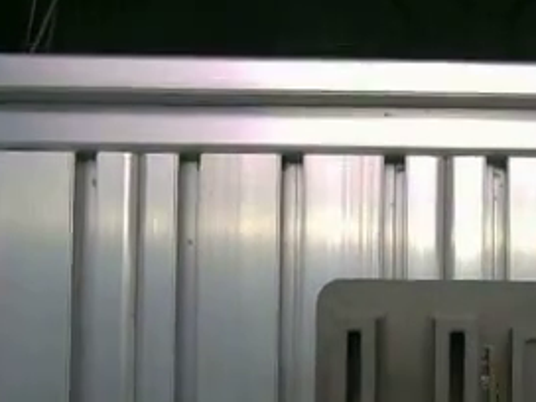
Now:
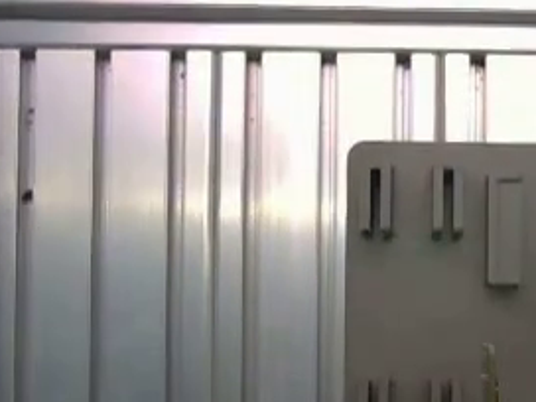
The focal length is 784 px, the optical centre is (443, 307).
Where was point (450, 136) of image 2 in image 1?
[459, 268]
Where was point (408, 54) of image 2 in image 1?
[402, 154]
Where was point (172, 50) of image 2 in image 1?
[77, 150]
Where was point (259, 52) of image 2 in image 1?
[196, 152]
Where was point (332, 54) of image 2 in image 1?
[297, 154]
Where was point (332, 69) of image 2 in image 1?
[297, 173]
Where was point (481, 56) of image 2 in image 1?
[502, 157]
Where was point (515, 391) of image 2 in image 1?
out of view
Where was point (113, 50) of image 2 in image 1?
out of view
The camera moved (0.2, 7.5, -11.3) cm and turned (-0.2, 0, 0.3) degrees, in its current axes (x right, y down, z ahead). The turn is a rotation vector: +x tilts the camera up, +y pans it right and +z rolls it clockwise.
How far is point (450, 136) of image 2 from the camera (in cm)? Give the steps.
Same point in image 1: (459, 268)
Lens distortion: small
Without the rotation = (459, 268) rotated by (0.2, 0, -0.3) degrees = (459, 265)
Parallax in y = 265 - 136 = 129 px
Pixels from centre = 265 - 307 = -42 px
Depth = (focal length * move down - pixels from centre * move ahead) / parallax = (784 * 7.5 - (-42) * (-11.3)) / 129 = (5880 - 474.6) / 129 = 5405.4 / 129 = 41.9 cm
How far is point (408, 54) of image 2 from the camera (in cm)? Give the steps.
Same point in image 1: (402, 154)
Lens distortion: small
Without the rotation = (402, 154) rotated by (0.2, 0, -0.3) degrees = (401, 151)
Parallax in y = 151 - 54 = 97 px
Pixels from centre = 151 - 307 = -156 px
Depth = (focal length * move down - pixels from centre * move ahead) / parallax = (784 * 7.5 - (-156) * (-11.3)) / 97 = (5880 - 1762.8) / 97 = 4117.2 / 97 = 42.4 cm
